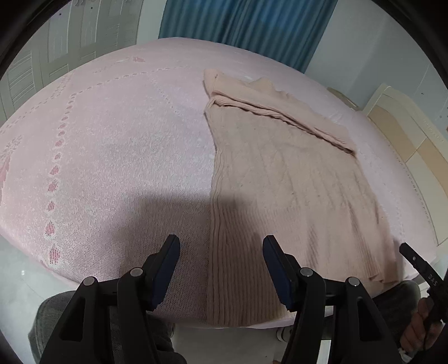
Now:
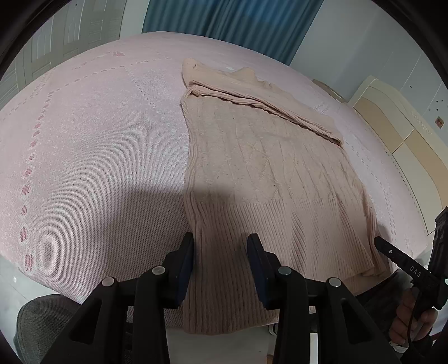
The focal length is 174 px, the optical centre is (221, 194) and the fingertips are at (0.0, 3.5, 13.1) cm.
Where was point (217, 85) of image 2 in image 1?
[238, 96]
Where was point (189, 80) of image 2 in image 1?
[211, 90]
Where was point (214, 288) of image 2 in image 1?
[237, 284]
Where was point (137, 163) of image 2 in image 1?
[167, 168]
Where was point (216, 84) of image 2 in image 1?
[237, 94]
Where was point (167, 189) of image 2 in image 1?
[197, 194]
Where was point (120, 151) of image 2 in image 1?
[150, 156]
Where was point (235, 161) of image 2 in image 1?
[257, 170]
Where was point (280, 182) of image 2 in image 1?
[298, 190]
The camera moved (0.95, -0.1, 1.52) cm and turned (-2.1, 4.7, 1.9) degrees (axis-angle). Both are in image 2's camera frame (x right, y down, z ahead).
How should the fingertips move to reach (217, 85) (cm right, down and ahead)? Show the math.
In image 1: (238, 96)
Lens distortion: too large to triangulate
Depth ≈ 25.0 cm
Right of the camera ≈ -0.7 cm
Down from the camera ≈ -18.3 cm
From the fingertips = (right, down, depth) − fingertips = (-0.7, -18.3, 25.0) − (0.0, 3.5, 13.1) = (-0.7, -21.8, 11.9) cm
Between the fingers? no
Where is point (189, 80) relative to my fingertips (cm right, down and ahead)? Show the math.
In image 1: (211, 90)
Lens distortion: too large to triangulate
Depth ≈ 24.8 cm
Right of the camera ≈ -5.5 cm
Down from the camera ≈ -19.6 cm
From the fingertips = (right, down, depth) − fingertips = (-5.5, -19.6, 24.8) − (0.0, 3.5, 13.1) = (-5.5, -23.1, 11.7) cm
Between the fingers? no
